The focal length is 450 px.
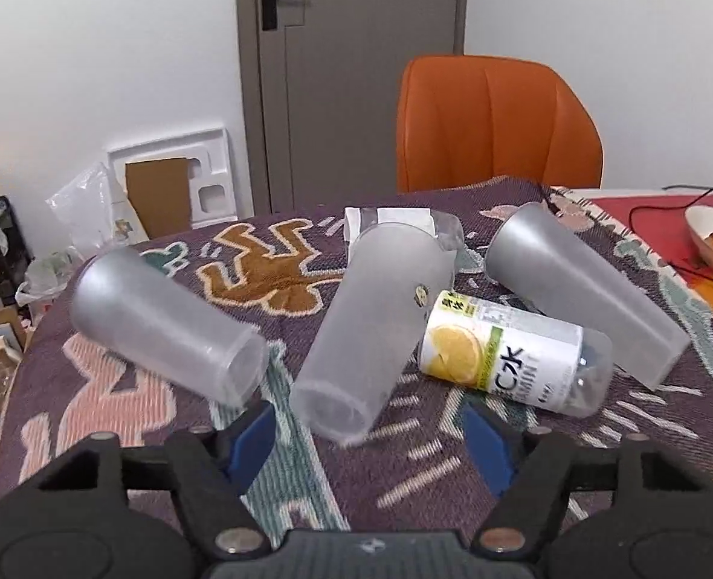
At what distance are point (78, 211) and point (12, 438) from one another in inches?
52.15

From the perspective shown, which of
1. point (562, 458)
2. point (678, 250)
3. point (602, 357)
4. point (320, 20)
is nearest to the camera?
point (562, 458)

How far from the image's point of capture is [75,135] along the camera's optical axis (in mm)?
1359

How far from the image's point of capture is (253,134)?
1.599 metres

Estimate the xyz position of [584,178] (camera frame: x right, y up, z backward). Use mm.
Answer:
(474, 236, -836)

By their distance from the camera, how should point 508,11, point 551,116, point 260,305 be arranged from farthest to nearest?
point 508,11
point 551,116
point 260,305

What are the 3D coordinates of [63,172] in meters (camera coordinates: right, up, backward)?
(-1.121, 0.453, -1.411)

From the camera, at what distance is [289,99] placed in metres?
1.565

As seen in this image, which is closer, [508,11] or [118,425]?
[118,425]

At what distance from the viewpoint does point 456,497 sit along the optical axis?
0.246 meters

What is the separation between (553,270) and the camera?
342 millimetres

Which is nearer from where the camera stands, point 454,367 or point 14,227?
point 454,367

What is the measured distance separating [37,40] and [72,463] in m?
1.746

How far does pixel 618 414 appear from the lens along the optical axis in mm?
285

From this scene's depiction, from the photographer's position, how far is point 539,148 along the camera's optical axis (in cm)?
84.9

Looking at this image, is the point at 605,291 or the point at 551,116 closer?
the point at 605,291

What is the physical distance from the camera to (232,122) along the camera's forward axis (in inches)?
61.45

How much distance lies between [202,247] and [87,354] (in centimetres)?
18.1

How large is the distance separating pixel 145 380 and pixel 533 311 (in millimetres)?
334

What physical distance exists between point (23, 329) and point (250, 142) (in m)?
1.046

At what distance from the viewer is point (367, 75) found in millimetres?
1600

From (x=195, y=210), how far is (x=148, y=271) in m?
1.430

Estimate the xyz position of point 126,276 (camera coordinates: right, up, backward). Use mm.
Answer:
(-174, 11, -308)
